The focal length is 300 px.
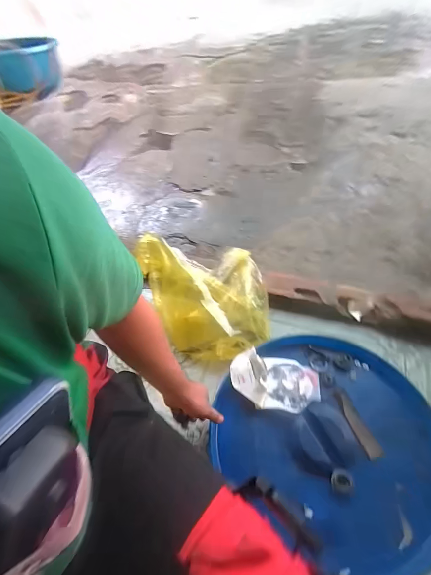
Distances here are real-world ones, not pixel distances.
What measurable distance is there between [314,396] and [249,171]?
0.850m

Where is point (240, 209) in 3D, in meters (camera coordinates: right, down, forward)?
(0.084, -0.259, 0.994)

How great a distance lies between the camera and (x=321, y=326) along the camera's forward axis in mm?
775

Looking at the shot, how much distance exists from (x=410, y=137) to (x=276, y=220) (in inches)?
29.78

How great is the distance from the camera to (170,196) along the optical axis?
1123 millimetres

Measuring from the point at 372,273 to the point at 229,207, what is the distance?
1.591 ft

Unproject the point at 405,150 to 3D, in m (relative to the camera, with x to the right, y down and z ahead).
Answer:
(0.751, -0.539, 1.211)

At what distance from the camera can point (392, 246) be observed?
0.899m

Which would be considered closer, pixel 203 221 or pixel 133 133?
pixel 203 221

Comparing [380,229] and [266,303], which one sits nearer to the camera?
[266,303]

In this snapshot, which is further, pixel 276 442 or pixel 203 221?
pixel 203 221

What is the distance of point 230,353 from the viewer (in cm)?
74.2

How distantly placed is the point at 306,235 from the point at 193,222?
1.244 feet

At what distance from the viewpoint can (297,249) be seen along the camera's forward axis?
3.016 feet

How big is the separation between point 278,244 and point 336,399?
47.6cm

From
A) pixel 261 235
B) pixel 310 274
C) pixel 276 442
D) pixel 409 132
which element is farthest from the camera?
pixel 409 132

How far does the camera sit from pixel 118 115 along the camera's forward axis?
1420 mm

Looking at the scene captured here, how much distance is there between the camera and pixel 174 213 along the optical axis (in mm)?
1057

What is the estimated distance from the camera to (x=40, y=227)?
0.442 ft

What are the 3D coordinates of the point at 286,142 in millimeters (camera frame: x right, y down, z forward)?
(312, -641, 1332)

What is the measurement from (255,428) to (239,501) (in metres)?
0.404

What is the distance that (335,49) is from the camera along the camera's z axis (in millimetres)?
2240

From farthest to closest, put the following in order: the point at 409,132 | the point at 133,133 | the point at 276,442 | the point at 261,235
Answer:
1. the point at 133,133
2. the point at 409,132
3. the point at 261,235
4. the point at 276,442
